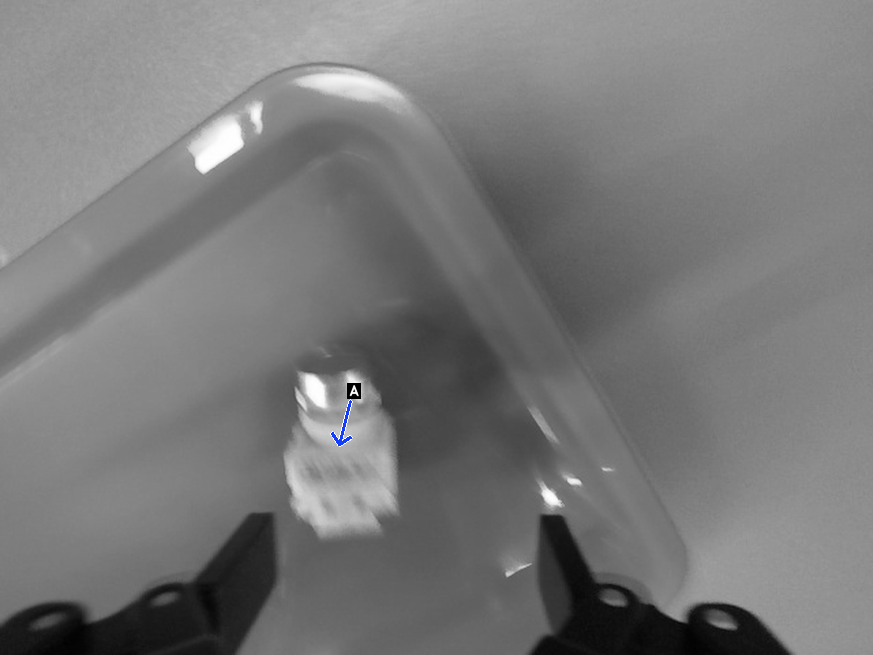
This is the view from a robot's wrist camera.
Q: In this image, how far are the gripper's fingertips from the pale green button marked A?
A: 4.3 cm
